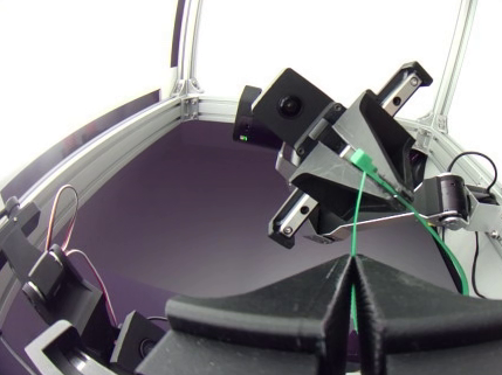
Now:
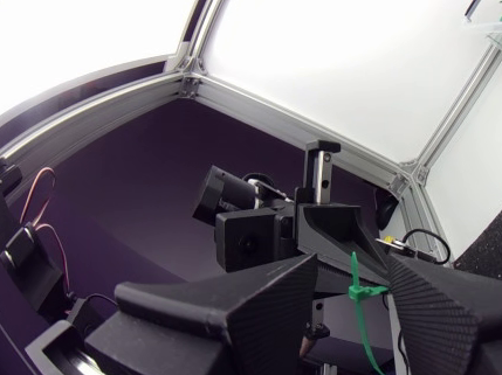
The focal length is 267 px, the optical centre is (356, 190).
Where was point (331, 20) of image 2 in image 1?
[309, 4]
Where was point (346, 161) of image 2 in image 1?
hidden
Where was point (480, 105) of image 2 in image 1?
[474, 41]
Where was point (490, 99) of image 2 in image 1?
[482, 32]
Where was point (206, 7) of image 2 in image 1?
[183, 29]
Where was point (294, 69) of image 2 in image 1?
[288, 59]
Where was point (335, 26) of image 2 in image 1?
[314, 8]
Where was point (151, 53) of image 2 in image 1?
[143, 84]
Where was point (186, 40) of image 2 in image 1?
[173, 65]
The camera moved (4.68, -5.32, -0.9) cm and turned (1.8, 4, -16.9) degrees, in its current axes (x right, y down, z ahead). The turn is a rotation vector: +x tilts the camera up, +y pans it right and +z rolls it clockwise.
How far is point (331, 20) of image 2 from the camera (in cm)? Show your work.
Match in image 1: (309, 4)
Lens distortion: too large to triangulate
Depth ≈ 59.0 cm
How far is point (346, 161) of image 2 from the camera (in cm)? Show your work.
Match in image 1: hidden, so can't triangulate
Depth ≈ 74.4 cm
